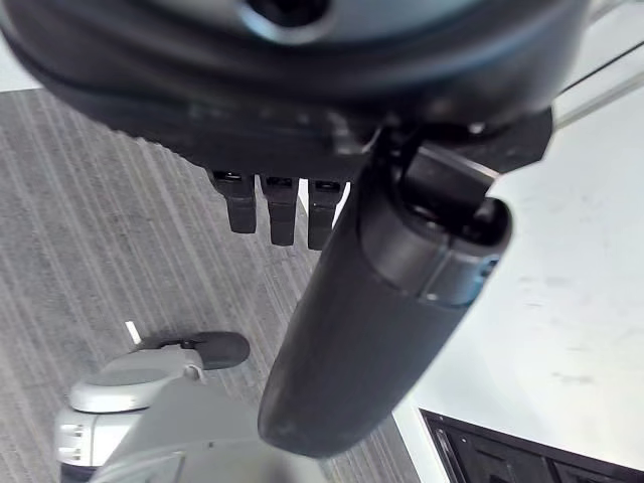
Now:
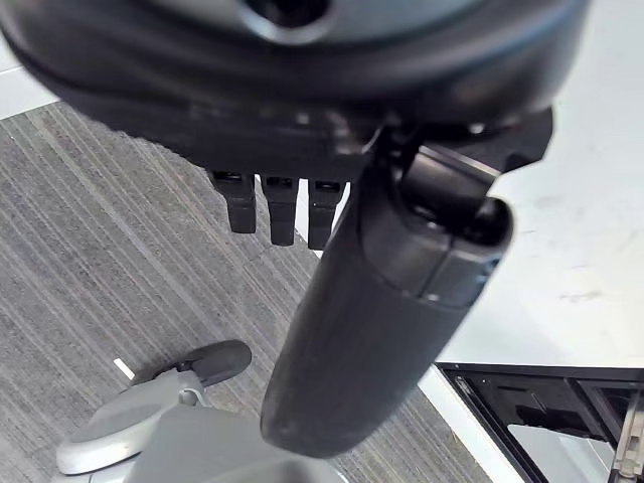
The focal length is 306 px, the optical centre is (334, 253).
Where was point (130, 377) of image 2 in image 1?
[136, 342]
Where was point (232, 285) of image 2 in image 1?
[250, 282]
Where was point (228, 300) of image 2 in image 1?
[242, 295]
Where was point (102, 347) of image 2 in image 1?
[120, 307]
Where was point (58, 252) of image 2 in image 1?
[107, 211]
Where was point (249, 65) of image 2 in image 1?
on the gripper
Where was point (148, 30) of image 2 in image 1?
on the gripper
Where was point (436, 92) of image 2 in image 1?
on the gripper
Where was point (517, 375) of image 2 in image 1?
[498, 443]
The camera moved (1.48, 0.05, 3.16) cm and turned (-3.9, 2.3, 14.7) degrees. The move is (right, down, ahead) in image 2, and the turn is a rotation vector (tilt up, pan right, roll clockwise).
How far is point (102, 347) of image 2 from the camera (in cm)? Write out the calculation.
Same point in image 1: (120, 307)
Lens distortion: small
Without the rotation = (120, 307) rotated by (3.9, -2.3, -14.7) degrees = (123, 342)
Disparity in x = 123 - 102 = 21 px
Pixels from centre = 123 - 334 = -211 px
Depth = (focal length × move right - pixels from centre × move ahead) / disparity = (306 × 1.48 - (-211) × 3.16) / 21 = (452.88 - (-666.76)) / 21 = 1119.64 / 21 = 53.3 cm
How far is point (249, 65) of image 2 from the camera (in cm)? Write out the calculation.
Same point in image 1: it moves with the camera, so can't triangulate
Estimated depth ≈ 4.5 cm
